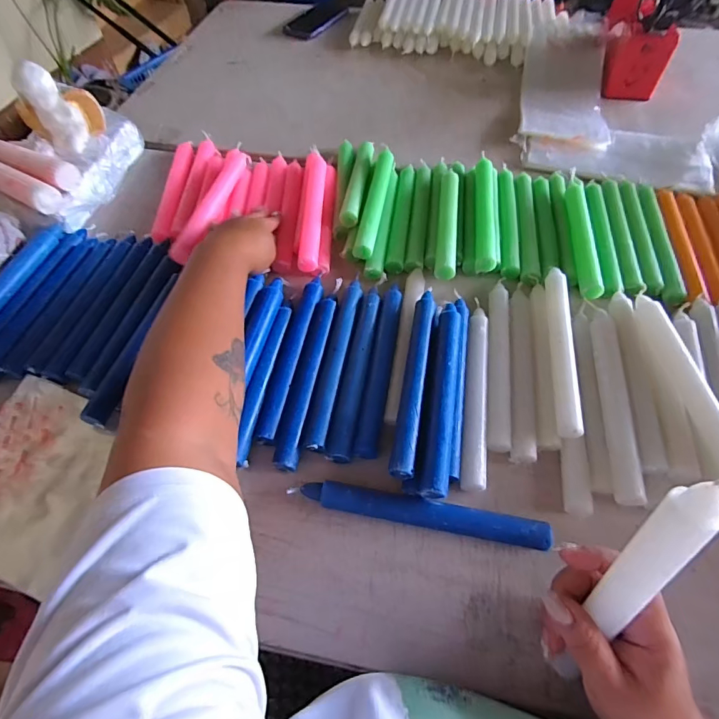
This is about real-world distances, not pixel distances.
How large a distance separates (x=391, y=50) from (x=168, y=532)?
950mm

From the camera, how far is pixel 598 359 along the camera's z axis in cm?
41.4

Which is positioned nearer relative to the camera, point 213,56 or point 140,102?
point 140,102

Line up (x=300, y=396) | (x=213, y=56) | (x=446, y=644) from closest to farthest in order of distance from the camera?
1. (x=446, y=644)
2. (x=300, y=396)
3. (x=213, y=56)

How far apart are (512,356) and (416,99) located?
0.57m

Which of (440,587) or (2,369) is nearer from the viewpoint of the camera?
(440,587)

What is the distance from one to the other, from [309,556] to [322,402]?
134mm

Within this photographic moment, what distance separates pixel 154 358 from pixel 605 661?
34.1cm

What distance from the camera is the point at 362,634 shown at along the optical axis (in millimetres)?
322

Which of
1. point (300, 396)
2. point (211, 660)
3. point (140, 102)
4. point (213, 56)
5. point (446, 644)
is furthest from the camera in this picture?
point (213, 56)

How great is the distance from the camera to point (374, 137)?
2.341 feet

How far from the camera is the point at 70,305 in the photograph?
1.548ft

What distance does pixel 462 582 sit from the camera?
33.8 cm

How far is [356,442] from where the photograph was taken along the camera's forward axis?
0.38 metres

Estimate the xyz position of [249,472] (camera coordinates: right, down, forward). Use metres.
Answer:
(-0.100, 0.102, 0.380)

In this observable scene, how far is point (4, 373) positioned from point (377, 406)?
15.15 inches

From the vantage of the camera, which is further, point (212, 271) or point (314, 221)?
point (314, 221)

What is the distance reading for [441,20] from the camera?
83.1cm

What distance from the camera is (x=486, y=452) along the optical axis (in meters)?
0.38

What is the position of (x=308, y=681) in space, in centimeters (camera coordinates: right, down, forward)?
(-4.3, 27.1, 35.3)

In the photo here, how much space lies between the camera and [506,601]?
0.33 metres

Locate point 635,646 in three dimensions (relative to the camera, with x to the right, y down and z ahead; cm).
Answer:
(16.3, 17.0, 24.8)

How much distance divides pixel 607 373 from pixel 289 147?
0.59 meters
